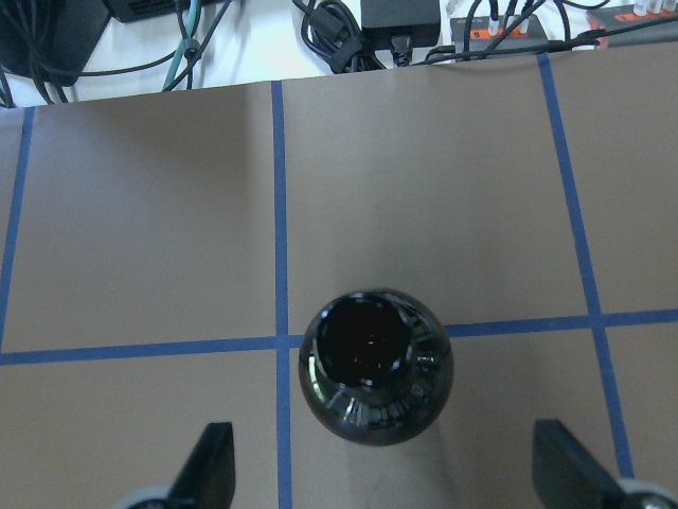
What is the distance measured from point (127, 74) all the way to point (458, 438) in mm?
512

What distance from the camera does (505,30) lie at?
0.46 meters

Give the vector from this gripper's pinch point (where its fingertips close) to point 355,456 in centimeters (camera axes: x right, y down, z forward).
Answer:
(-0.3, 8.9, 19.6)

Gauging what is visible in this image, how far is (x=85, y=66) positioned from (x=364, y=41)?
32.6cm

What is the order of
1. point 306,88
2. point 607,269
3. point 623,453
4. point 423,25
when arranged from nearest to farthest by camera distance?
1. point 623,453
2. point 607,269
3. point 306,88
4. point 423,25

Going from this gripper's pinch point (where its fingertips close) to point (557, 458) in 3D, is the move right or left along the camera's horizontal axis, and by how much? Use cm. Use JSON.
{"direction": "right", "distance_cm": 4.4}

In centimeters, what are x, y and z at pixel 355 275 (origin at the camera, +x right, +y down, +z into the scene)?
(1.0, 1.7, 39.5)

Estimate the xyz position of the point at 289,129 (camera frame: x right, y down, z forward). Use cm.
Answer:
(-4.8, -11.0, 43.8)

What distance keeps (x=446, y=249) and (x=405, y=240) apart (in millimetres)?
34

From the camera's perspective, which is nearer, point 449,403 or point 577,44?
point 449,403

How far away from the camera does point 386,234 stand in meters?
0.40

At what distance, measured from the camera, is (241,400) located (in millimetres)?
374

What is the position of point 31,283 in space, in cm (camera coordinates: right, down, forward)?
(-26.6, 2.6, 41.6)

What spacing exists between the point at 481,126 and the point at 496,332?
0.18m

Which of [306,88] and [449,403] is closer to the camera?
[449,403]

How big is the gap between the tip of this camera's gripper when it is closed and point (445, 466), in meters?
0.22

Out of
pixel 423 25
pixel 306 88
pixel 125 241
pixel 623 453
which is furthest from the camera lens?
pixel 423 25

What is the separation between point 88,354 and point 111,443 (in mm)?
73

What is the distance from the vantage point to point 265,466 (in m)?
0.36

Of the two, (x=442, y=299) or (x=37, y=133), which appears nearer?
(x=442, y=299)

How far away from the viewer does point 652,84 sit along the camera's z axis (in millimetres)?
422

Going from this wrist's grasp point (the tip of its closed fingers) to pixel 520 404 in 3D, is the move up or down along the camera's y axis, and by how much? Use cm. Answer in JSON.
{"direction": "down", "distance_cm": 5.2}

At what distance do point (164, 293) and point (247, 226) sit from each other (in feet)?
0.28

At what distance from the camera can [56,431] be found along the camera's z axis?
14.92 inches

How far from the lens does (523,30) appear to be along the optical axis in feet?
1.62

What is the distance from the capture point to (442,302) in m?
0.38

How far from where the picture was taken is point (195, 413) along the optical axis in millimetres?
374
